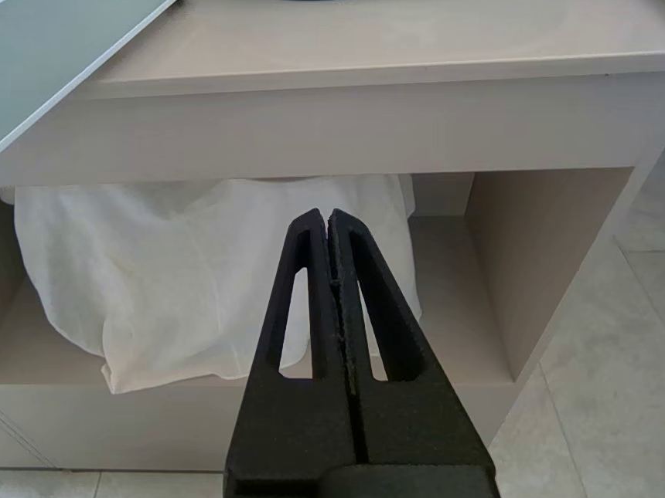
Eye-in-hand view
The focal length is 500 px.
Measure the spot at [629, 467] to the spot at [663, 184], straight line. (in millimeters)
roughly 882 millimeters
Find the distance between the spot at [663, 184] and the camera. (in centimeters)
154.8 centimeters.
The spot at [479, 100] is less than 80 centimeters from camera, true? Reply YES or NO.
YES.
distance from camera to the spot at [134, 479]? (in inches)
I'd estimate 39.4 inches.
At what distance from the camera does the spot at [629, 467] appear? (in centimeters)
105.1 centimeters or so.
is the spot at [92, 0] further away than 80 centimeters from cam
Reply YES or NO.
NO.
